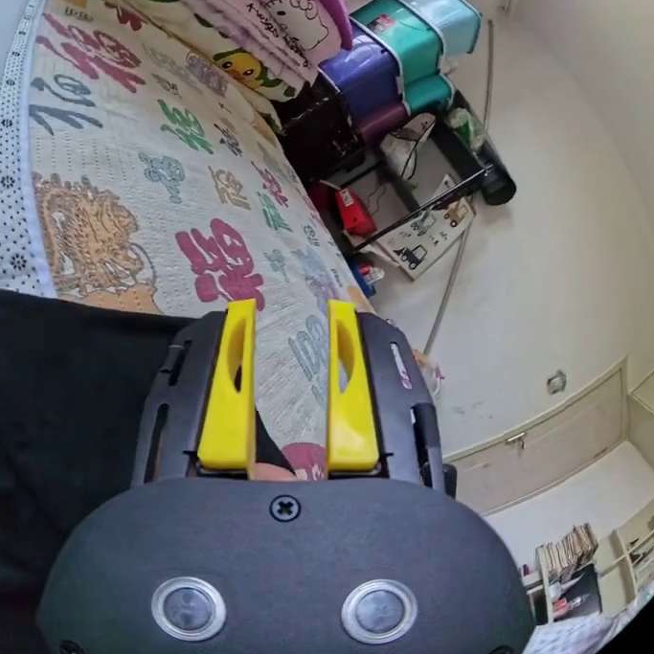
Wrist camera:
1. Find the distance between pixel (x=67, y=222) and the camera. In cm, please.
About 13.8 cm from the camera.
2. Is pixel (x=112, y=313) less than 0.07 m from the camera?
no
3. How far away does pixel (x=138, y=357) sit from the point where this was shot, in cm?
Its depth is about 17.7 cm.
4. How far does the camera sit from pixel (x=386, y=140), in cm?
I'd estimate 154.4 cm.
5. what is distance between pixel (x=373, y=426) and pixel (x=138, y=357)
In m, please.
About 0.190 m apart.
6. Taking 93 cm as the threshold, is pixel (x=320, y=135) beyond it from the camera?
yes
